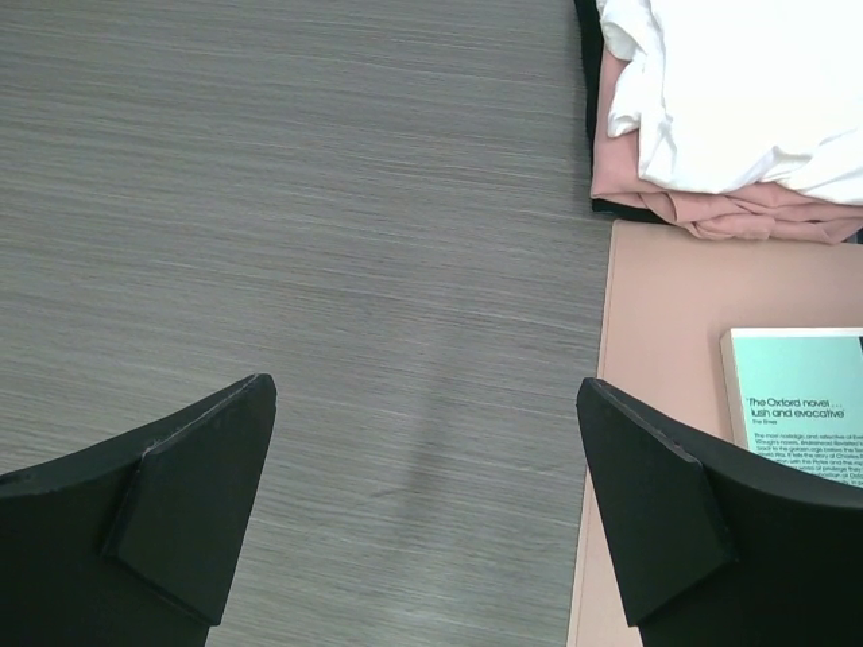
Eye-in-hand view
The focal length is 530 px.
Does the gripper lie to the left of the pale pink t-shirt located at x=728, y=208? Answer: Yes.
If only the teal-covered book located at x=802, y=391 can move, must it move right to line up with the gripper? Answer: No.
Which direction on screen, down or up, brings the pale pink t-shirt located at x=728, y=208 to the teal-covered book located at x=802, y=391? Answer: Down.
